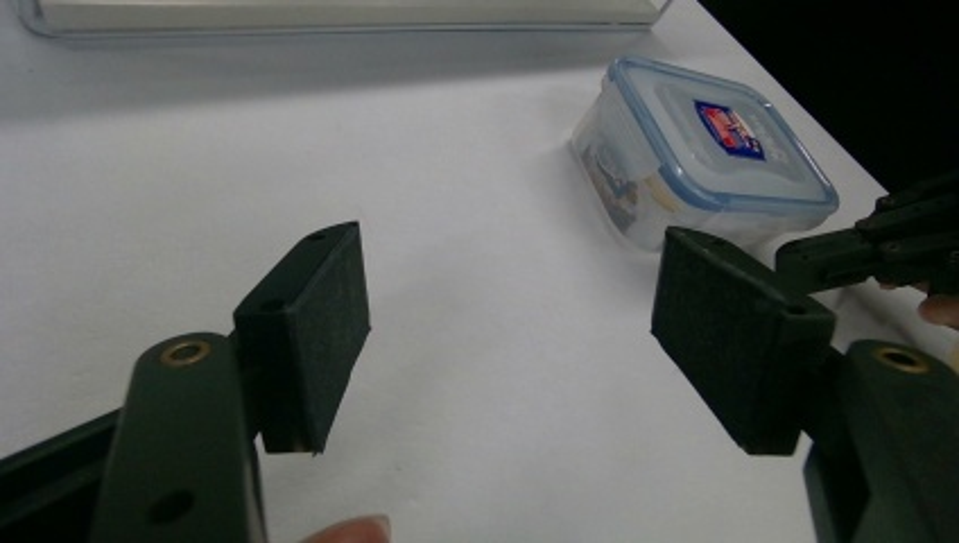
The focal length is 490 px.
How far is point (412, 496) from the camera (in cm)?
14.0
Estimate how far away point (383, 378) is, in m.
0.155
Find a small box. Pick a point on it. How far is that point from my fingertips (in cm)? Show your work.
Where the fingertips would meet: at (501, 250), depth ≈ 10.8 cm
Small box: at (700, 145), depth ≈ 22.0 cm
Ahead = object depth - fingertip depth = 22.0 - 10.8 = 11.2 cm
Right of the fingertips ≈ 9.4 cm
Down from the fingertips ≈ -5.2 cm
Straight-line distance = sqrt(ahead^2 + right^2 + down^2) = sqrt(11.2^2 + 9.4^2 + (-5.2)^2) = 15.5 cm
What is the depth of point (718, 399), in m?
0.088
